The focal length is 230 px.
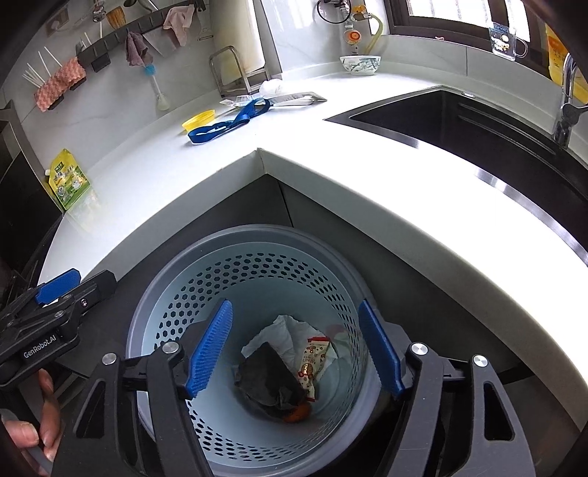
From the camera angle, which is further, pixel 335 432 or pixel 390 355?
pixel 335 432

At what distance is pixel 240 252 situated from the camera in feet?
0.889

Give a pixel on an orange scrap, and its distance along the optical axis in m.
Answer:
(296, 415), 0.299 m

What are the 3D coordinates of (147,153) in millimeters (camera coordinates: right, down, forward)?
(-336, -221, 400)

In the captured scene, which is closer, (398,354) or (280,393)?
(398,354)

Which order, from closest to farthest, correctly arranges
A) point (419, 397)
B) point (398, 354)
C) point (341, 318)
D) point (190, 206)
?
point (419, 397) < point (398, 354) < point (190, 206) < point (341, 318)

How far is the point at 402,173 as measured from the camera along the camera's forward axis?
15.7cm

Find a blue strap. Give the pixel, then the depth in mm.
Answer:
(228, 123), 310 mm

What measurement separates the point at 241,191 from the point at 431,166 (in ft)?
0.687

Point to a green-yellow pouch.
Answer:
(70,178)

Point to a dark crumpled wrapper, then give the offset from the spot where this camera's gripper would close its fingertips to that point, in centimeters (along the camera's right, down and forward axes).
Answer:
(270, 378), offset (-3.9, 16.2, 17.9)

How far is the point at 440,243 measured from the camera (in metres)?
0.112

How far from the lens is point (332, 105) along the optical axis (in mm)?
296

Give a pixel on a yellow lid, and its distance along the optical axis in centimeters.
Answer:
(199, 120), 37.4 centimeters

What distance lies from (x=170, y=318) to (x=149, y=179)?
8.03 inches

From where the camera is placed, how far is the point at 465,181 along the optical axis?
0.138 metres

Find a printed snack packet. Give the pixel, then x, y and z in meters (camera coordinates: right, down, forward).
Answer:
(312, 361), at (0.031, 0.194, 0.359)

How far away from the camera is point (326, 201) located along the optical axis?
19.5 cm

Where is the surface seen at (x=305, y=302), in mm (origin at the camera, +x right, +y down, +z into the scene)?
(14, 75, 321)

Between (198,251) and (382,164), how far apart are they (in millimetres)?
219

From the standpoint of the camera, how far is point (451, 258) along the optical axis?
0.357 ft

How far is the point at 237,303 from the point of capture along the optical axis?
0.337 meters

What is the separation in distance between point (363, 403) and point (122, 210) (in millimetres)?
343
